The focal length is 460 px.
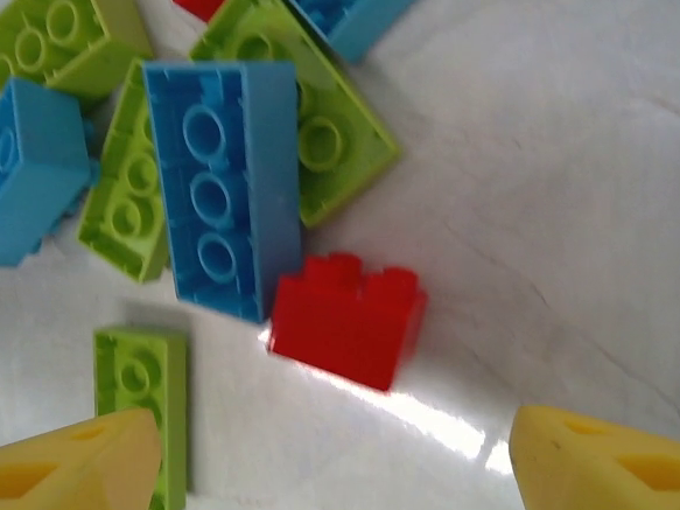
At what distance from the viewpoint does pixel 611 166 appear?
111 mm

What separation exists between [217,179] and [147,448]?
0.06 metres

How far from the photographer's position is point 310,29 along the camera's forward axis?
12.0 cm

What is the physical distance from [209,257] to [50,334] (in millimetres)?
104

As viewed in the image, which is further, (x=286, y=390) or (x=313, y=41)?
(x=286, y=390)

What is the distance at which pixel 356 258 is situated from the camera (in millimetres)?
128

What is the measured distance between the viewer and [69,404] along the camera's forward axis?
0.18 m

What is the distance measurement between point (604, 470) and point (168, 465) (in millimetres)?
132

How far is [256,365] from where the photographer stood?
148mm

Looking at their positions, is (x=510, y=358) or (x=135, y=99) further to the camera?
(x=135, y=99)

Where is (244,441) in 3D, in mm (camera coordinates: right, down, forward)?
(-32, 63, 152)

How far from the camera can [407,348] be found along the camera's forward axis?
0.11 metres

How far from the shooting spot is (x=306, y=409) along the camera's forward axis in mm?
143

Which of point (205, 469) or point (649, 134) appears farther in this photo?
point (205, 469)

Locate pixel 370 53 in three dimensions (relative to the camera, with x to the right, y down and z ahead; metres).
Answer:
(0.008, -0.056, 0.127)

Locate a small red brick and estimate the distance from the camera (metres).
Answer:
[349,315], 0.105 metres

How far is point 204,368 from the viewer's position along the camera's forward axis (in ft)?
0.51

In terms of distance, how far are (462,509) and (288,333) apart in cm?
7.4
